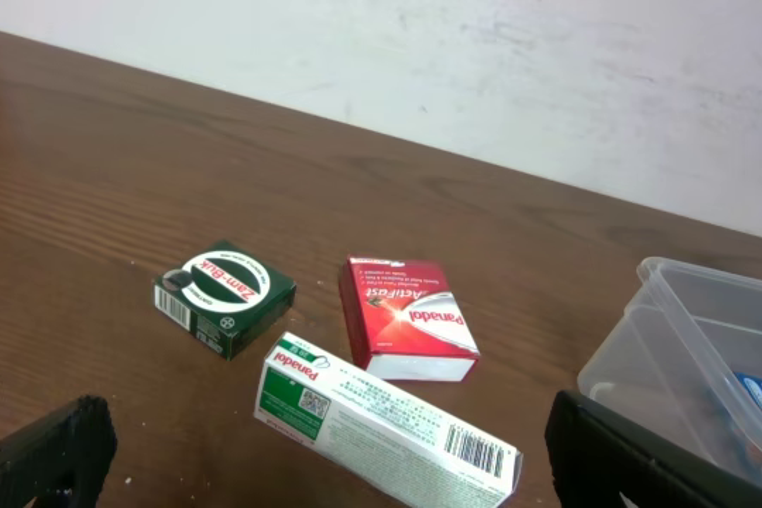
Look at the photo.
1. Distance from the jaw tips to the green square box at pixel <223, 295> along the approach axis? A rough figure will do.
Estimated 17 centimetres.
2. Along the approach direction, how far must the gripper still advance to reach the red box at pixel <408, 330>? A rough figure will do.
About 16 centimetres.
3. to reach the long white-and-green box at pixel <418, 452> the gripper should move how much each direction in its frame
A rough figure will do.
Shift 4 centimetres to the right, 9 centimetres down and 7 centimetres forward.
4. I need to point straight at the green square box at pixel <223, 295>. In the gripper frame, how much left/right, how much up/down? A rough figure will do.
To line the gripper up with the green square box at pixel <223, 295> in its own frame, it should move 6 centimetres to the left and 7 centimetres down.
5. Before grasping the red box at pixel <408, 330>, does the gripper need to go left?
No
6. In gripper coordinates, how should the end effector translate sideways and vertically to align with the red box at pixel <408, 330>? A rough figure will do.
To center the red box at pixel <408, 330> on the tool axis, the gripper moves 5 centimetres to the right and 9 centimetres down.
